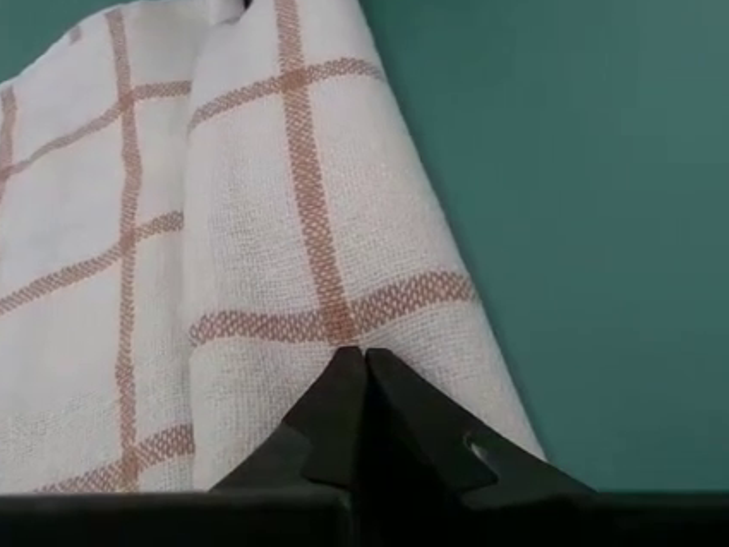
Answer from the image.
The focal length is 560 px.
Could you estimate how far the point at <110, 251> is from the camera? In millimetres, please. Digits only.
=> 147
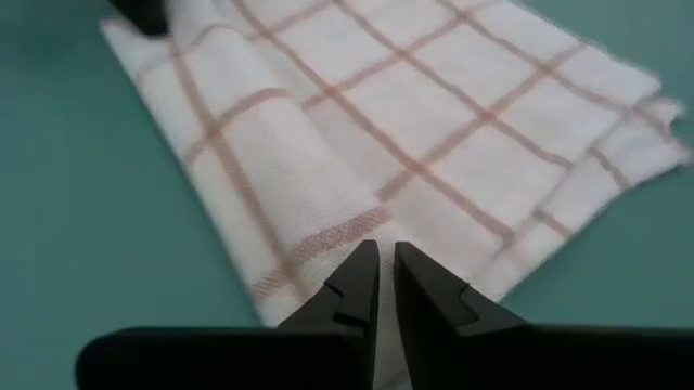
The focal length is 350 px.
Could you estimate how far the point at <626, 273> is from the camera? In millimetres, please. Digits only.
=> 141
